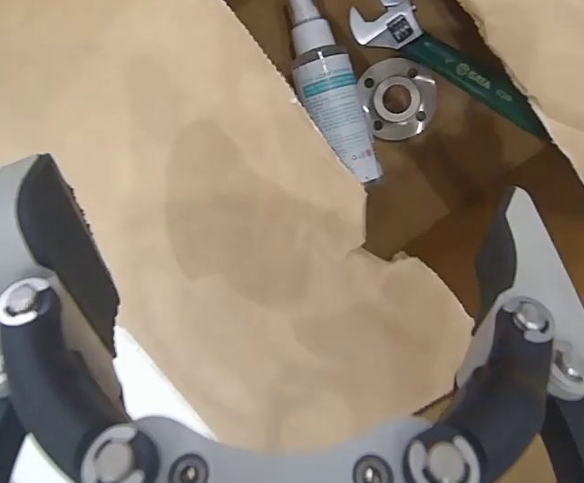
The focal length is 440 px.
[INFO] farther object (the point at (484, 451) | the point at (131, 112)): the point at (131, 112)
[INFO] farther object (the point at (72, 424) | the point at (355, 320)): the point at (355, 320)
[INFO] farther object (the point at (554, 183) | the point at (386, 305)): the point at (554, 183)
[INFO] the point at (416, 301) camera depth: 6.3 inches
